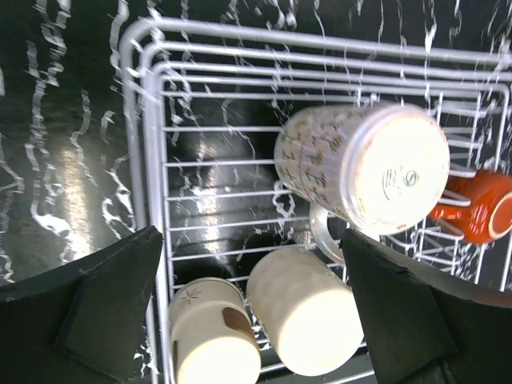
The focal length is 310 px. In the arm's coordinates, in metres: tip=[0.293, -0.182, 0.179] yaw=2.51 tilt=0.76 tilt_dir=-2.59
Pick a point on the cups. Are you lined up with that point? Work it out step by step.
Cups: pixel (304, 321)
Where the gripper would land if lowered straight down: (197, 185)
Offset right in the image ≈ 0.063 m
Offset up in the image ≈ -0.094 m
Image right, in the arm's axes = (cos(yaw), sin(yaw)) = (cos(2.51), sin(2.51)) = (-0.807, 0.590)
Image up, in the arm's axes = (-sin(yaw), cos(yaw)) = (-0.590, -0.807)
Move = offset right × image right + offset up × image up = 0.063 × (-0.807, 0.590) + (-0.094) × (-0.590, -0.807) = (0.005, 0.113) m
Goal = tip + move = (0.293, -0.182) + (0.005, 0.113) = (0.298, -0.069) m
Length of the move = √(0.005² + 0.113²) = 0.113 m
Lined up (within 0.02 m)? 0.113 ≥ 0.02, so no
